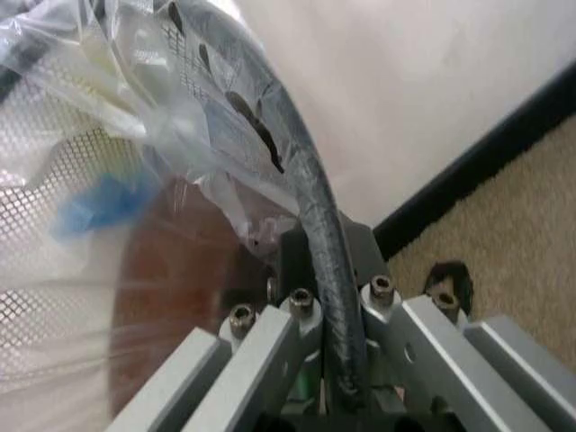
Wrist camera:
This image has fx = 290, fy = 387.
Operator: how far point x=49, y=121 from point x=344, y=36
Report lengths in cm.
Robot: 28.6
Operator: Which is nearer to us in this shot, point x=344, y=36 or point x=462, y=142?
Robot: point x=344, y=36
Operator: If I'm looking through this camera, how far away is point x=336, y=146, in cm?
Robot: 37.9
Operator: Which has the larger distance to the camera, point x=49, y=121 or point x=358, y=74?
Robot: point x=358, y=74
